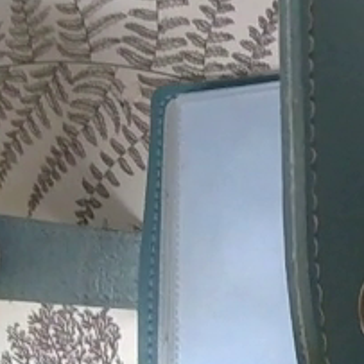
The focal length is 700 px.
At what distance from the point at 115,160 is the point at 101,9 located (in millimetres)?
49

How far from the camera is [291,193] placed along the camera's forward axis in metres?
0.096

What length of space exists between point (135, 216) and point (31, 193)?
0.043 m

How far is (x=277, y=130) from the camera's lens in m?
0.165

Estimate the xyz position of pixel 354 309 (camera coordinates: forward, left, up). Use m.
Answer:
(0.105, -0.026, -0.020)

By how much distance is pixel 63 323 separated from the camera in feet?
0.717

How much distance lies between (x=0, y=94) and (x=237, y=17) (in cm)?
9.4

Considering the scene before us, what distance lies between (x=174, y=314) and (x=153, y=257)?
0.054 feet

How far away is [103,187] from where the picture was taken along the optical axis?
0.215m

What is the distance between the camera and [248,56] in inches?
7.49

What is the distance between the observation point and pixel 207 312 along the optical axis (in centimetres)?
17.3

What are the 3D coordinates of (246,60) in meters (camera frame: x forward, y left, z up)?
(0.190, -0.018, 0.033)

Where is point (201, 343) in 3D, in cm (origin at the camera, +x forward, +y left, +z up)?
(17.2, -0.5, -3.9)

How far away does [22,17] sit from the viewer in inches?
9.71

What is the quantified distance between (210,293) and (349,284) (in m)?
0.072

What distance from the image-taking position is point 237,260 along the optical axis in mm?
169

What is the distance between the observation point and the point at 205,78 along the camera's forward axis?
0.649ft
